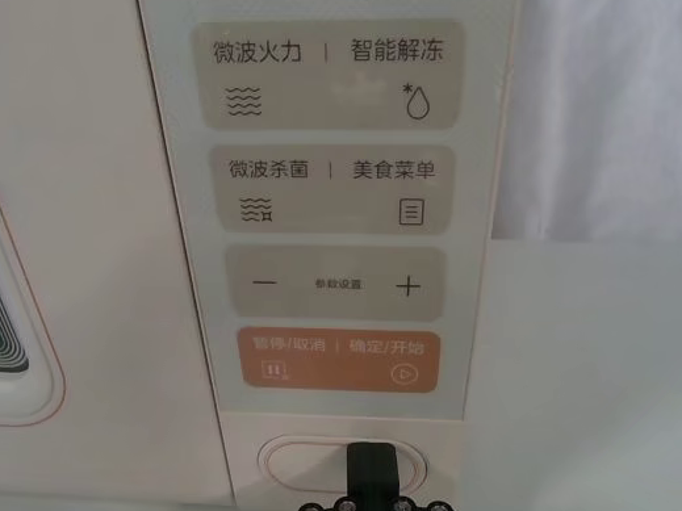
1. Depth estimate for pixel 284,176, please.
12.6 cm.
2. Depth comparison between pixel 532,63 and pixel 656,319: which is farther?
Pixel 532,63.
3. If you measured straight from pixel 259,250 to pixel 78,417 with a ruler, what would you get?
9.8 cm.
4. Between pixel 439,260 and pixel 284,176, what's the distance?
4.5 cm.
